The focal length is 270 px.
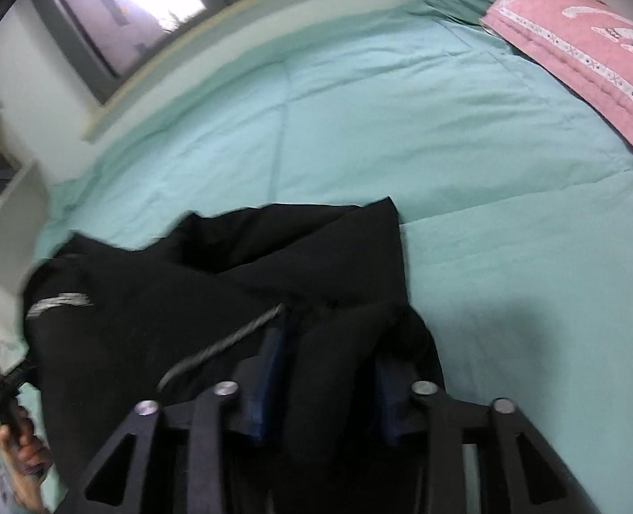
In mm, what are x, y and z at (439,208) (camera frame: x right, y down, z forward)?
(101, -41, 208)

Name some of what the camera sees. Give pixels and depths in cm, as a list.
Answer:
- quilt [483,158]: 21.4 cm

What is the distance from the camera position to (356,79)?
40.6 centimetres

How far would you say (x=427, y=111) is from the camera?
28.7 centimetres

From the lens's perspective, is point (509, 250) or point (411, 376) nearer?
point (411, 376)

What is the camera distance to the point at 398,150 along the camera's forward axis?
267 mm

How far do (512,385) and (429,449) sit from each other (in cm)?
12.1

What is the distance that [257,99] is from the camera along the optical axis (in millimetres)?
503

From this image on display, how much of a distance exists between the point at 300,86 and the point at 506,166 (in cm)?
41.9

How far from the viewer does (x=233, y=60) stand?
0.635 metres

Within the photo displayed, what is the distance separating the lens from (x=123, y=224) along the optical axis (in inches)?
18.72

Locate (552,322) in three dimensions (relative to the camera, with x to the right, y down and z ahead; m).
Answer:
(0.156, 0.041, 0.127)

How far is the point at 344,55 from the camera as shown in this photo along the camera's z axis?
0.476 meters

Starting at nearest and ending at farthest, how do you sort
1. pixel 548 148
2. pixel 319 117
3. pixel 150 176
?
pixel 548 148 → pixel 319 117 → pixel 150 176

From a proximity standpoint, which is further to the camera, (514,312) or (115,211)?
(115,211)

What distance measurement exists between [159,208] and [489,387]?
50.9 cm

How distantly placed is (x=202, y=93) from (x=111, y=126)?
474 millimetres

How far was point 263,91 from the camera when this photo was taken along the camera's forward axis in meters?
0.518
